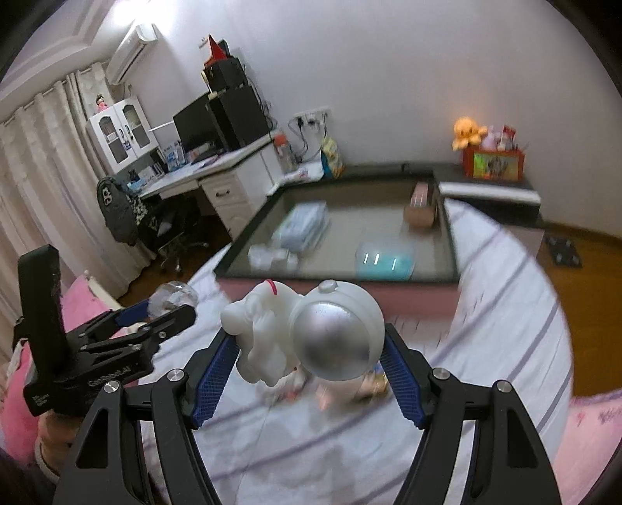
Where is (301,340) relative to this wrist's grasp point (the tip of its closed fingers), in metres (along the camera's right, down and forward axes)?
(-0.003, -0.007, -0.035)

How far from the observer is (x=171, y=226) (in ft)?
5.492

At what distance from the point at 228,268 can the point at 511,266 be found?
36.4 cm

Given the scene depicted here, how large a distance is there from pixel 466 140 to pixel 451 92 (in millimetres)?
296

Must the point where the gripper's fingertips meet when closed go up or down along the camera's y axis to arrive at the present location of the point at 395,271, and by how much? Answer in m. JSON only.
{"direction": "up", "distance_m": 0.031}

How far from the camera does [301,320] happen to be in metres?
0.093

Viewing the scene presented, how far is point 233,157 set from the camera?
1095mm

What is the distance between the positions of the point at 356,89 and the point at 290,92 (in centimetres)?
40.5

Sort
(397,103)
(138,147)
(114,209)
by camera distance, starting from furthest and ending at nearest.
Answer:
(138,147)
(114,209)
(397,103)

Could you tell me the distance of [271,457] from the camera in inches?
6.13

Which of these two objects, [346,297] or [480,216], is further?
[480,216]

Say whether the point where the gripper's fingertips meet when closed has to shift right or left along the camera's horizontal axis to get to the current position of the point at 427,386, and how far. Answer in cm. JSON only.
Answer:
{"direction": "right", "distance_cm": 3.9}

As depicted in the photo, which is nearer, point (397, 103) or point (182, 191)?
point (397, 103)

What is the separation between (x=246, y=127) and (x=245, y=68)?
1.541ft

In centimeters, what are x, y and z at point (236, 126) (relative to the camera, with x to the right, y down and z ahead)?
(-39.3, -78.6, 114.2)

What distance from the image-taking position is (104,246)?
1.757 meters

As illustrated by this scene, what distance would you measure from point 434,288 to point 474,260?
0.111 m

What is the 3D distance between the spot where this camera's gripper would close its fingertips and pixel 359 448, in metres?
0.115

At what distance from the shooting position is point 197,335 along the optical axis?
289 millimetres

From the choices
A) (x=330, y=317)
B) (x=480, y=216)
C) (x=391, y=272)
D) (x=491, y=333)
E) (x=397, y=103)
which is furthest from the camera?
(x=397, y=103)

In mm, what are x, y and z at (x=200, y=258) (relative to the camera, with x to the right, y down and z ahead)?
(-900, -64, 1914)

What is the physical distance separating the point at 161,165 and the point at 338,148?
190.1cm

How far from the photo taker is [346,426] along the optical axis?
0.163m

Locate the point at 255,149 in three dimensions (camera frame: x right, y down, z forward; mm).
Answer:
(-289, -671, 1246)

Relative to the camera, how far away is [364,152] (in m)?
1.288

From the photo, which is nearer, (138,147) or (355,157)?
(355,157)

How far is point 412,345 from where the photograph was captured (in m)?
0.198
